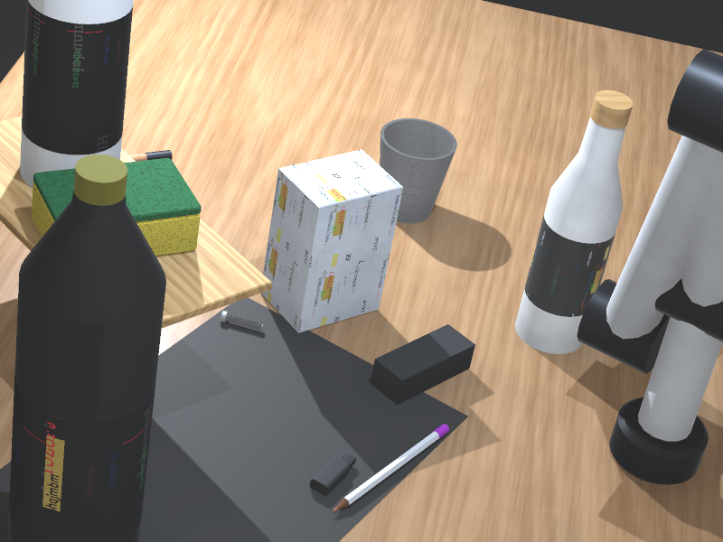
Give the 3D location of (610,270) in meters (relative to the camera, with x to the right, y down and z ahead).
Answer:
(0.227, 0.000, 1.519)

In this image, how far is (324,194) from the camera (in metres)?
1.31

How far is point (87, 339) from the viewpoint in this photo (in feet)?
3.21

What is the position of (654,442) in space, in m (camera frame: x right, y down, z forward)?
(0.225, 0.131, 1.274)

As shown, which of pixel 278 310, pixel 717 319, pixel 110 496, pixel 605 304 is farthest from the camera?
pixel 278 310

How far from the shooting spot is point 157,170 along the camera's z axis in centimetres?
124.3

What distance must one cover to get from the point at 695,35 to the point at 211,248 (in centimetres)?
282.4

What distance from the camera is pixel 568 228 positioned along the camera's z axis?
1.33 meters

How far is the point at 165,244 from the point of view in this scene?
121.7 centimetres

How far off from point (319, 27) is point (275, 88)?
6.04 inches

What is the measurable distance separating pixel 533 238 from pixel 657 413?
0.31 metres

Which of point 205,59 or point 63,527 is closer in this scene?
point 63,527

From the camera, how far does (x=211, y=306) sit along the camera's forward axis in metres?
1.19

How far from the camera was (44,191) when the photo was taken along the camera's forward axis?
3.927 ft

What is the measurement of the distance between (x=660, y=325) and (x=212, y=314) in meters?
0.37

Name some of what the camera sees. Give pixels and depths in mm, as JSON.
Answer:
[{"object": "bottle", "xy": [85, 369], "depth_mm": 990}, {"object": "bolt", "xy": [240, 321], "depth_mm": 1363}]

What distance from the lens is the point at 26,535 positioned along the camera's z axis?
1.08 meters

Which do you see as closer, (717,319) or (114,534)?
(114,534)
